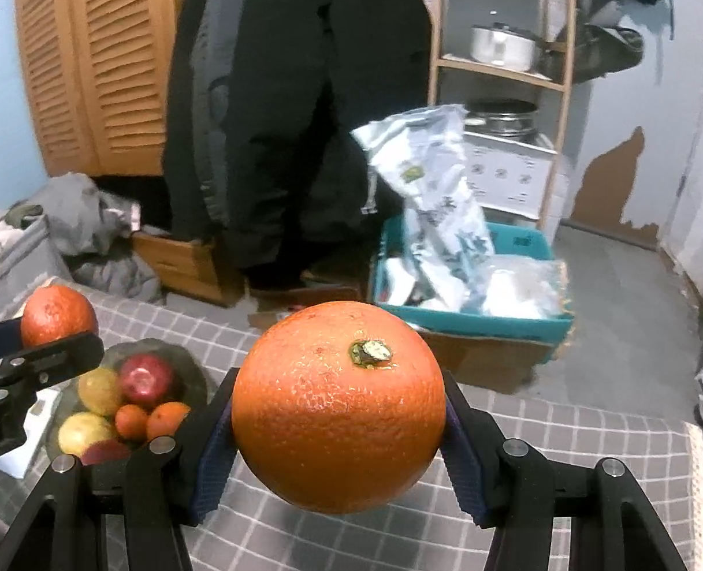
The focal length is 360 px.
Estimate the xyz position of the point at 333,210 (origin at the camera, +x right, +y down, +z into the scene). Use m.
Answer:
(-0.036, -0.148, 0.691)

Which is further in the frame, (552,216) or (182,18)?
(552,216)

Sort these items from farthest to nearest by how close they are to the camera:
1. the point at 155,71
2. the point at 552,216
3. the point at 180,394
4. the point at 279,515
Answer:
the point at 552,216, the point at 155,71, the point at 180,394, the point at 279,515

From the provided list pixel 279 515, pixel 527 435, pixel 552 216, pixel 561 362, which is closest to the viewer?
pixel 279 515

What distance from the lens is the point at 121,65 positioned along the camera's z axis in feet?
1.953

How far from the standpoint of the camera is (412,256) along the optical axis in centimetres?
62.0

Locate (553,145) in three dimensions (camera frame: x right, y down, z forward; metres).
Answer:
(0.443, -0.306, 0.647)

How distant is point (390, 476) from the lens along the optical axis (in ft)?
0.253

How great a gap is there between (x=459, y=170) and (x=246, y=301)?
731mm

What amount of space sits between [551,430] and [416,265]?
14.39 inches

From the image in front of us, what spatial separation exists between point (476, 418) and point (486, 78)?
3.306 ft

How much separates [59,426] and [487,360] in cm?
67.8

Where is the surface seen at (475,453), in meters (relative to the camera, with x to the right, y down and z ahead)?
(0.029, 0.039, 0.072)

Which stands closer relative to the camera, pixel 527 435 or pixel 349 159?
pixel 527 435

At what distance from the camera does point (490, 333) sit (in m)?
0.552

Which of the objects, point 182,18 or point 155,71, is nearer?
point 182,18

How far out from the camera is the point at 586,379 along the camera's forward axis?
2.756 ft

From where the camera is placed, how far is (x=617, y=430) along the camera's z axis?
33.0cm

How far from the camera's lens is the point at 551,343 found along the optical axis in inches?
21.55

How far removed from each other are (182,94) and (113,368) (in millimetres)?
512

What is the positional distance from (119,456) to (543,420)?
475mm

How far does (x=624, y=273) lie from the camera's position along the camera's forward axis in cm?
122.1

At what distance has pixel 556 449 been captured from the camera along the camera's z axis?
338 millimetres
